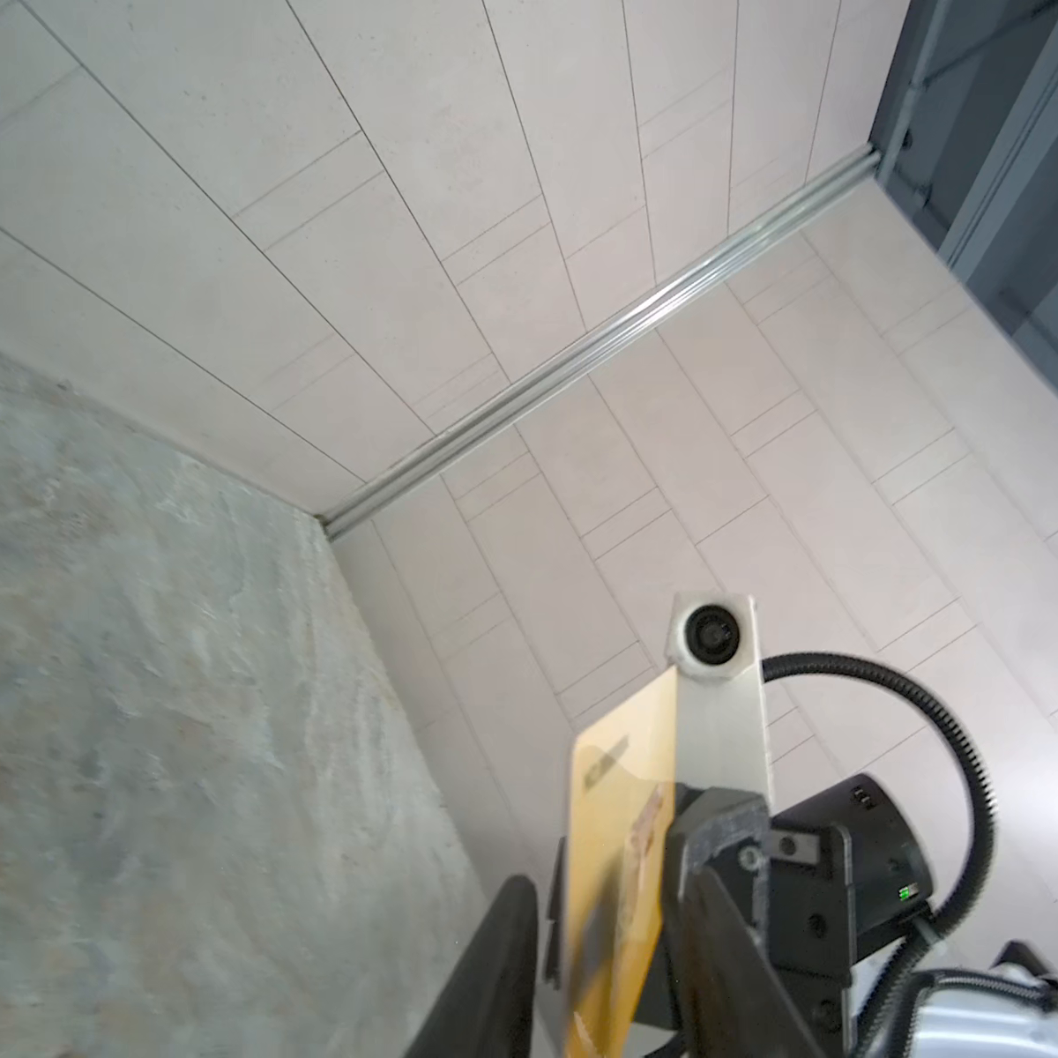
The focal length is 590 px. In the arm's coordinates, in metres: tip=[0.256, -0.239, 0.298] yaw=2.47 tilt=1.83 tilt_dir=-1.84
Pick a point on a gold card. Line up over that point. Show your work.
Gold card: at (634, 817)
Spot straight below the gripper: (602, 904)
Offset right in the image ≈ -0.004 m
Offset up in the image ≈ 0.011 m
Image right, in the arm's axes = (cos(yaw), sin(yaw)) = (cos(2.47), sin(2.47)) = (-0.783, 0.622)
Image up, in the arm's axes = (-sin(yaw), cos(yaw)) = (-0.622, -0.783)
Move = offset right × image right + offset up × image up = -0.004 × (-0.783, 0.622) + 0.011 × (-0.622, -0.783) = (-0.004, -0.011) m
Target = tip + move = (0.256, -0.239) + (-0.004, -0.011) = (0.252, -0.250) m
Distance to move = √((-0.004)² + (-0.011)²) = 0.012 m
Lined up before moving (within 0.02 m)? 0.012 < 0.02, so yes
